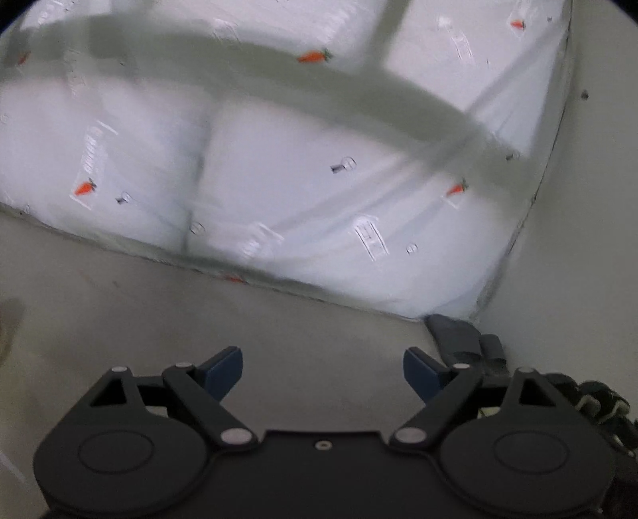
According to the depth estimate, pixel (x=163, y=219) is 59.8 centimeters from the camera.
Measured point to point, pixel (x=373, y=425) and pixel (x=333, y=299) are 38.9 centimeters apart.
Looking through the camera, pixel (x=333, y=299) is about 77.1 centimeters away.
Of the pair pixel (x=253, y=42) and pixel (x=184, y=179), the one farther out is pixel (x=184, y=179).
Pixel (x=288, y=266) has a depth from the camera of 72.2 centimeters.
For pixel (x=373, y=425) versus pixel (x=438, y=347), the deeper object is pixel (x=438, y=347).
